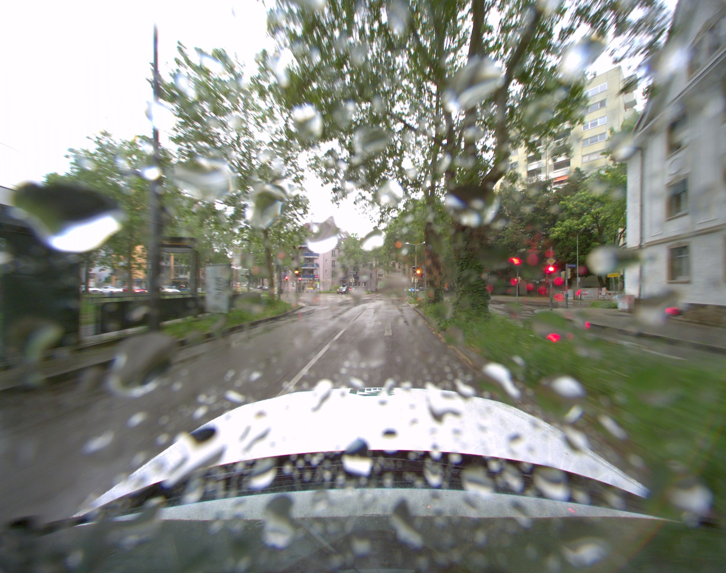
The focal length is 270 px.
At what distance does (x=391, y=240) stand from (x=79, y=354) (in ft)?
150

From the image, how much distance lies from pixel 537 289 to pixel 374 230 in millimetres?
49557

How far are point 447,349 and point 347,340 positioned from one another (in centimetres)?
281

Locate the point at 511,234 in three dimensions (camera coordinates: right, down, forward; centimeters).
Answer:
(2157, -752, 4100)

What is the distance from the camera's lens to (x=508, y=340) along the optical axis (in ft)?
16.5

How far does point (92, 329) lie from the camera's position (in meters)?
6.18

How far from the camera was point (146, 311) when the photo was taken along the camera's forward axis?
7913mm

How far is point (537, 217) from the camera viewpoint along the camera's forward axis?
1569 inches

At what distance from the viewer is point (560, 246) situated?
37495 millimetres

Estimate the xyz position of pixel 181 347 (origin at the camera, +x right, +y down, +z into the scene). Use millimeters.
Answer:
(-4853, 1621, 7071)

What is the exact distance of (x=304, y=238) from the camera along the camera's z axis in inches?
905

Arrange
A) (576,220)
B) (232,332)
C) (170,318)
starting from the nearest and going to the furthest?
(170,318) → (232,332) → (576,220)

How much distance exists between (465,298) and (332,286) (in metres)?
57.5

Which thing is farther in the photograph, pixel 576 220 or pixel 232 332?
pixel 576 220

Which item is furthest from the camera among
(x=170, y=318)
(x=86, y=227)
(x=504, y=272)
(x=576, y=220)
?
(x=504, y=272)

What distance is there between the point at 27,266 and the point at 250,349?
164 inches

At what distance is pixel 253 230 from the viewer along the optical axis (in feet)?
63.9

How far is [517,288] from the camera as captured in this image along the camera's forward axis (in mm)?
47333

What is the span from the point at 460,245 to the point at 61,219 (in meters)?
10.1

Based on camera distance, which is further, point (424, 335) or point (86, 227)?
point (424, 335)

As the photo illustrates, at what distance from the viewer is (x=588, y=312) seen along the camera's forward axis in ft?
52.0

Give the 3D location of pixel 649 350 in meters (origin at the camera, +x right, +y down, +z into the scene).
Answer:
(4.08, 0.94, 3.93)
